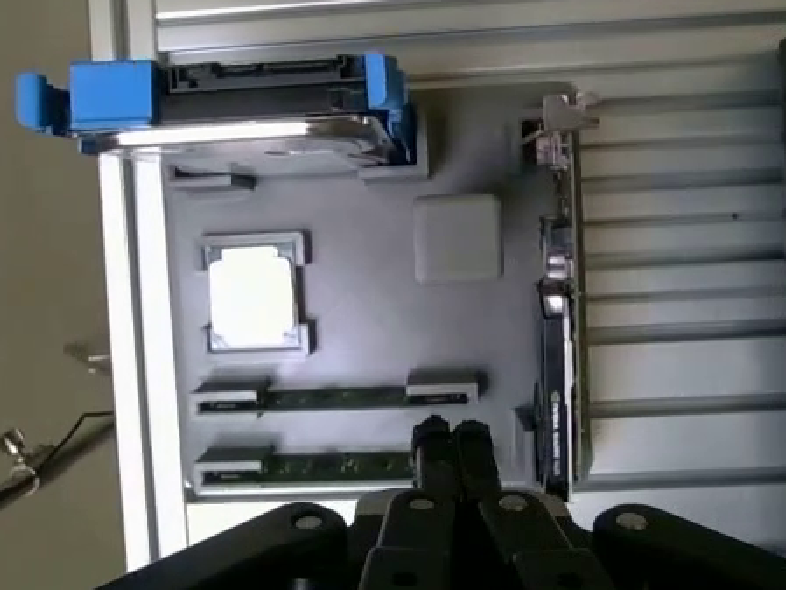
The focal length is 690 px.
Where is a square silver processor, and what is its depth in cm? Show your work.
Location: (252, 268)
Edges: (252, 235), (260, 354)
Apparent size = sqrt((260 - 252)^2 + (354 - 235)^2) = 119 px
Physical size ≈ 6.1 cm
Distance = focal length * physical size / apparent size = 690 * 6.1 / 119 = 35.4 cm
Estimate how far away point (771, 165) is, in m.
0.35
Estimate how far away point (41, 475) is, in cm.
56.8
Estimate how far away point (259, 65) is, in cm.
21.2
